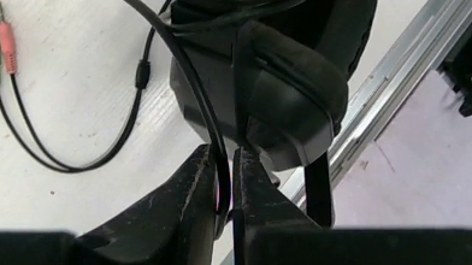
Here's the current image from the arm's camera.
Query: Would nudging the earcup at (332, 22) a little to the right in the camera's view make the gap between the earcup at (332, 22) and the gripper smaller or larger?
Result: Larger.
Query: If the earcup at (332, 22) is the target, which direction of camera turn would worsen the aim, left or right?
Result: Left.
